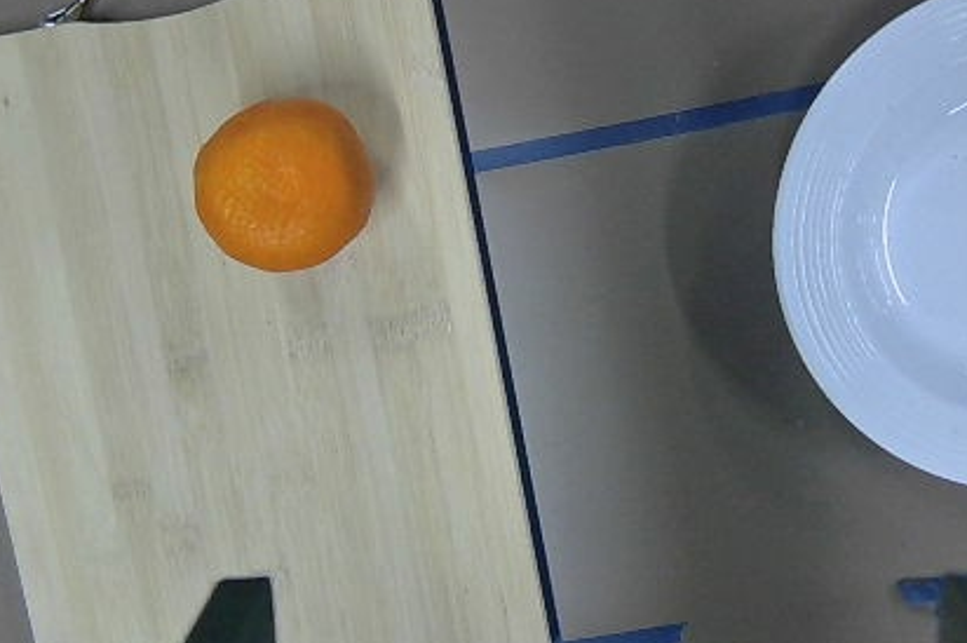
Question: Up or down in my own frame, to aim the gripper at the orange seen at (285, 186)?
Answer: up

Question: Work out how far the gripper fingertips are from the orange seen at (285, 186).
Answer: 288 mm

